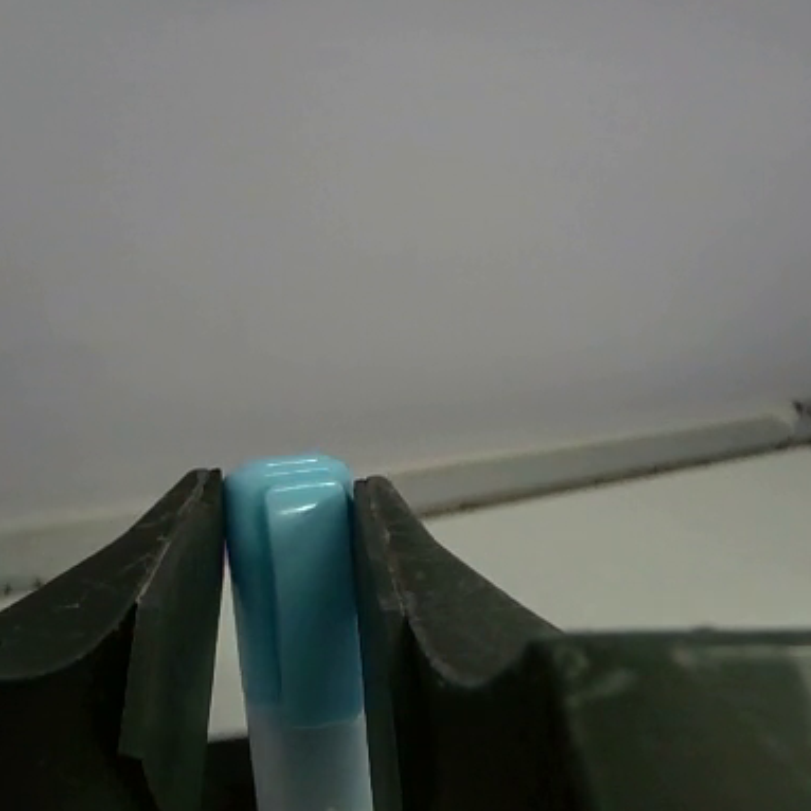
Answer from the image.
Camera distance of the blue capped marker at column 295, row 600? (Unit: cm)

13.2 cm.

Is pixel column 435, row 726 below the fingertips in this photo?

Yes.

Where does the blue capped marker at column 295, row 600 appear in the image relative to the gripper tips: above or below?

Below.

